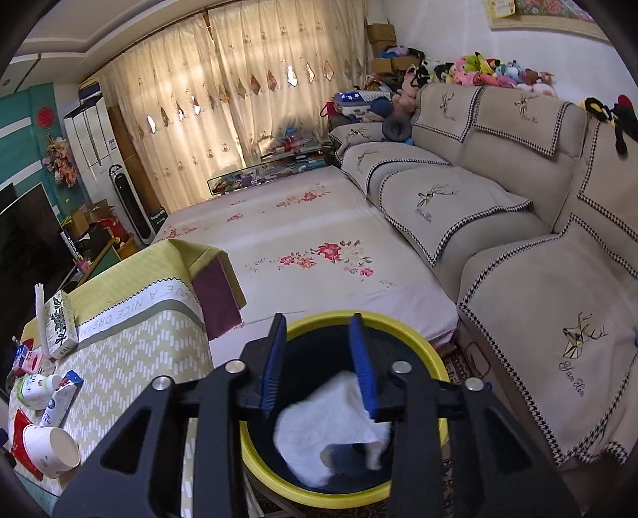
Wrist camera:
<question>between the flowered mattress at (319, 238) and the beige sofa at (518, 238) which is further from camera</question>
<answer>The flowered mattress</answer>
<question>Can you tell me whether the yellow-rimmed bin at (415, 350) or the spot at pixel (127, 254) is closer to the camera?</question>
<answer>The yellow-rimmed bin at (415, 350)</answer>
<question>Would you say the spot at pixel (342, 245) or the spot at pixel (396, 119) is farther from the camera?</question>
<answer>The spot at pixel (396, 119)</answer>
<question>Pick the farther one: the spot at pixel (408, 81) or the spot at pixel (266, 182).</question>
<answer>The spot at pixel (266, 182)</answer>
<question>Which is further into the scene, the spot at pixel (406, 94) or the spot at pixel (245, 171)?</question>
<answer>The spot at pixel (245, 171)</answer>
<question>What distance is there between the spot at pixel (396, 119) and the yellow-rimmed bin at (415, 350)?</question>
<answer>About 1.93 m</answer>
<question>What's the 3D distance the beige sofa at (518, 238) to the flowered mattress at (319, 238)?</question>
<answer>About 0.96 m</answer>
